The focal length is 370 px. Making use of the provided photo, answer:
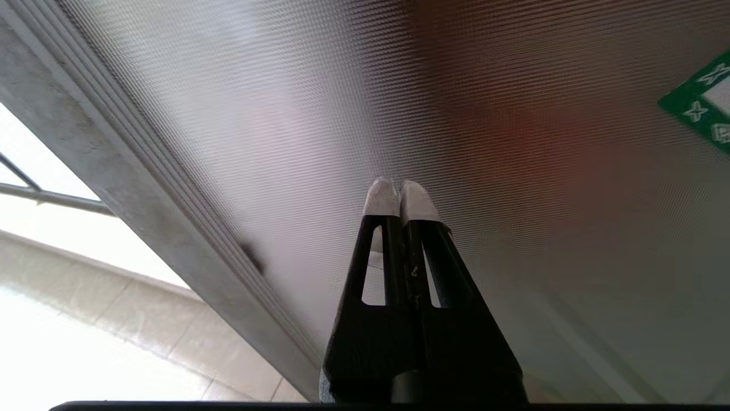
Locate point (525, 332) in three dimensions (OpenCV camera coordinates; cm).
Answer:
(23.0, 18.0, 52.7)

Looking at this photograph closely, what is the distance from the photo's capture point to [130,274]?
2.05 m

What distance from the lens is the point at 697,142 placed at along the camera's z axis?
0.897ft

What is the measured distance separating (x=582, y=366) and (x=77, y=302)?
8.136 feet

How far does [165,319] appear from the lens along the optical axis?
1.81 m

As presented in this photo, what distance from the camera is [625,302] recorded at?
418mm

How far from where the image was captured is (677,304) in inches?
15.50

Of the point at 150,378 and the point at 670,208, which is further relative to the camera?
the point at 150,378

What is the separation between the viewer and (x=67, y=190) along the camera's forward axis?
1719 mm

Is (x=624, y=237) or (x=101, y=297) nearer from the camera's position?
(x=624, y=237)

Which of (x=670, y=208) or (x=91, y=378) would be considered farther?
(x=91, y=378)

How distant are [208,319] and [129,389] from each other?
1.349 ft

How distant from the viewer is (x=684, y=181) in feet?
0.98

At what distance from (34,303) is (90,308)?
45.9 cm

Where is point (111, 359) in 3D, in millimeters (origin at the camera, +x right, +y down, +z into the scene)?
(-1198, 716, 1718)

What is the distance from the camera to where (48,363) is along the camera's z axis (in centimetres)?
179.3

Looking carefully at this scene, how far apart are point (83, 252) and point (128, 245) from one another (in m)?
0.71
